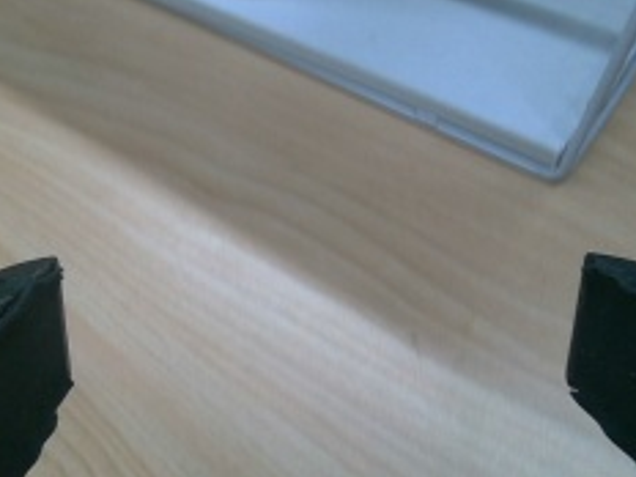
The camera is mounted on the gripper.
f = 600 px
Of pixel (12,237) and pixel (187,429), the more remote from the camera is pixel (12,237).
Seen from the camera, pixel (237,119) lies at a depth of 10.3 inches.
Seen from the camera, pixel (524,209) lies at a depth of 9.2 inches.
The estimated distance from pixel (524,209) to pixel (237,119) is 4.9 inches.
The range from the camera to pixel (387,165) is 9.7 inches.
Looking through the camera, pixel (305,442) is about 7.0 inches away.
